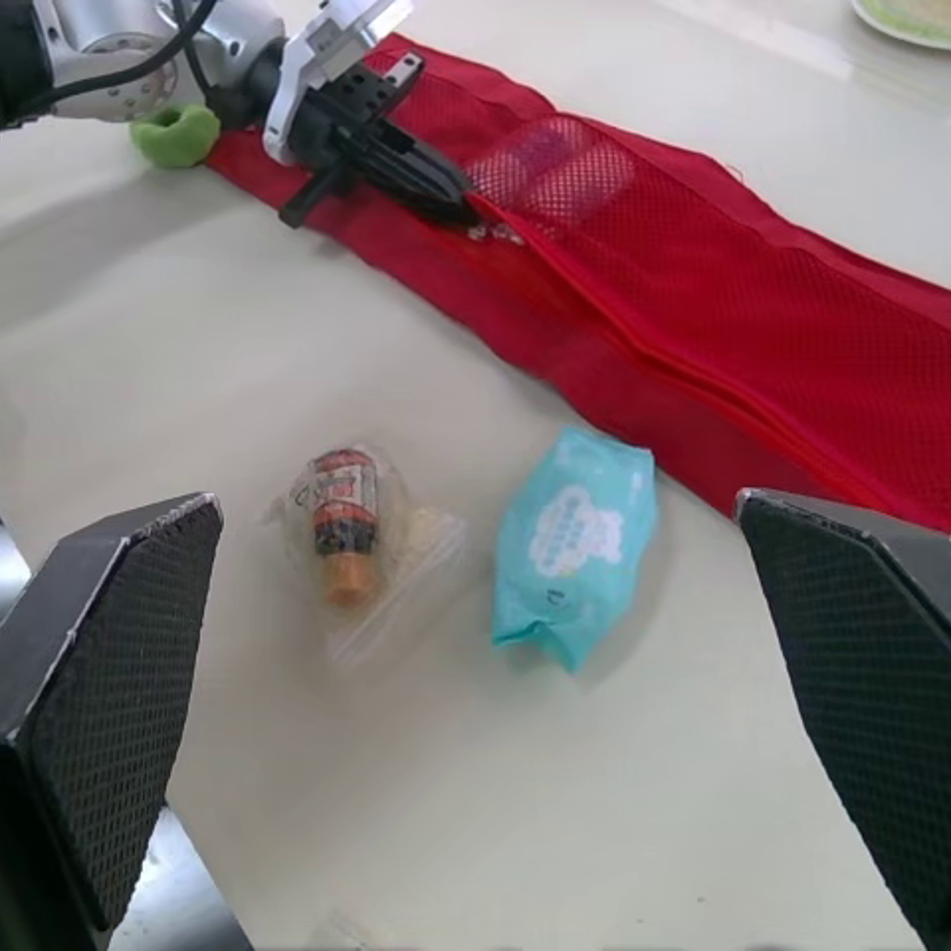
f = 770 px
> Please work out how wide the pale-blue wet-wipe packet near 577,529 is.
roughly 0.052 m
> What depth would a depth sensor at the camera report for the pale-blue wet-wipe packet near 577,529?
roughly 0.285 m
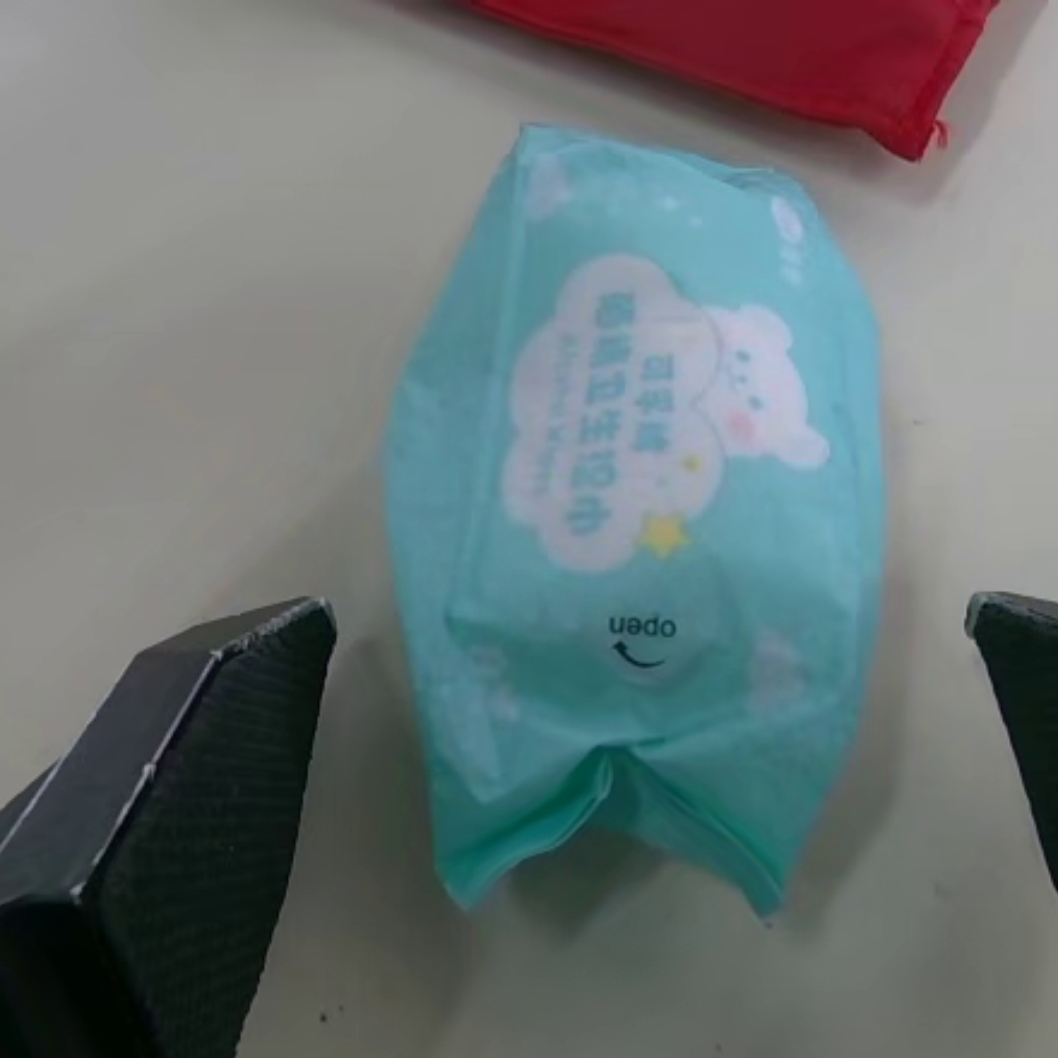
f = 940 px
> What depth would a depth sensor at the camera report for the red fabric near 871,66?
roughly 0.152 m
